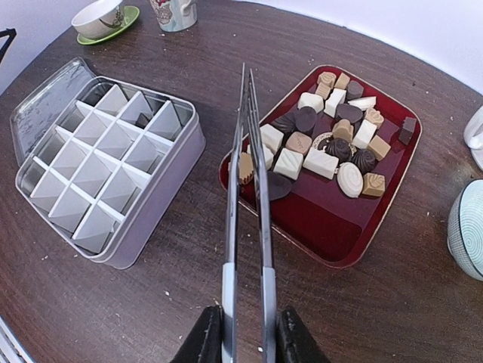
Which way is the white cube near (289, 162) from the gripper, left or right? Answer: Right.
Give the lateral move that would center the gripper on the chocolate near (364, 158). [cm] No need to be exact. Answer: 13 cm to the right.
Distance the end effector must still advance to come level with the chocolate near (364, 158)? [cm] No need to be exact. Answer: 18 cm.
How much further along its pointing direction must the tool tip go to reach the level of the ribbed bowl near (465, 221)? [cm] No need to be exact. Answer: 12 cm.
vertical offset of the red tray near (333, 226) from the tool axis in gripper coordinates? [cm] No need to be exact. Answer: 6 cm down.
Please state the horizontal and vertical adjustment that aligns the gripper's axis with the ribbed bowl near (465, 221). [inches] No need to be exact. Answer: 10 in to the right; 2 in down.
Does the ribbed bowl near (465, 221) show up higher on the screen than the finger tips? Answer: Yes.
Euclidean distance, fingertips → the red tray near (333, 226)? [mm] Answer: 177 mm.
